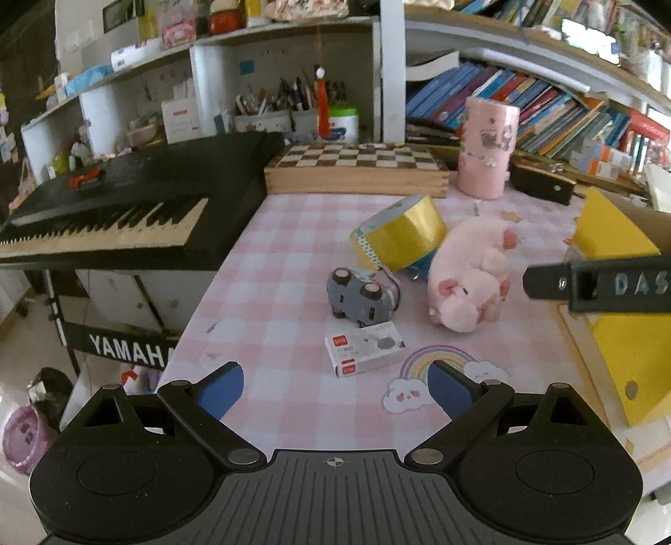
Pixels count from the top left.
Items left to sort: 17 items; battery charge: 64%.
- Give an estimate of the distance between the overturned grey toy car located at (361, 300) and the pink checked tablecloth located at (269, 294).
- ~104 mm.
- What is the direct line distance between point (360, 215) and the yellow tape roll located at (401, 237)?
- ~166 mm.
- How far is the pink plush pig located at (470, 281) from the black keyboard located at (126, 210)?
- ~555 mm.
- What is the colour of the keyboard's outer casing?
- Black
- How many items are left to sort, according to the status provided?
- 17 items
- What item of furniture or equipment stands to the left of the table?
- An electronic keyboard on a stand is to the left of the table.
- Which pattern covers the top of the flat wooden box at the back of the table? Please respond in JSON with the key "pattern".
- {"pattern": "checkerboard"}
